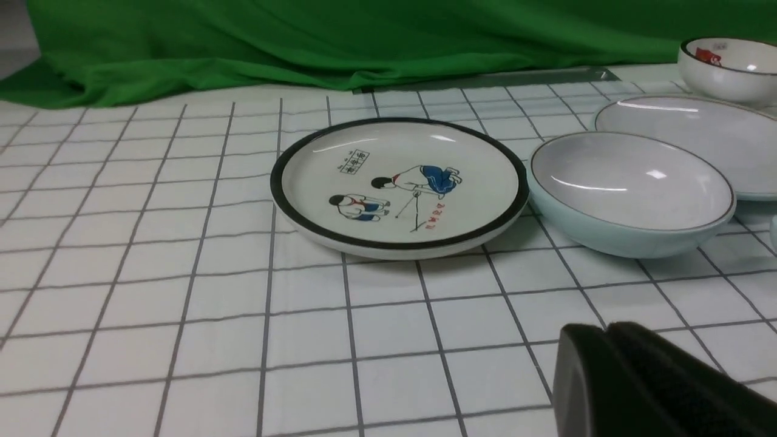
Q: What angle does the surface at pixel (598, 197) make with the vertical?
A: 89°.
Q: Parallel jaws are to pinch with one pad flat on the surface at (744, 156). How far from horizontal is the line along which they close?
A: 82°.
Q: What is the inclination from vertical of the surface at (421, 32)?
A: 2°.
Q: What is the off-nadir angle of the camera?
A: 54°.
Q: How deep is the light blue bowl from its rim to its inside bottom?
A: 0.039 metres.
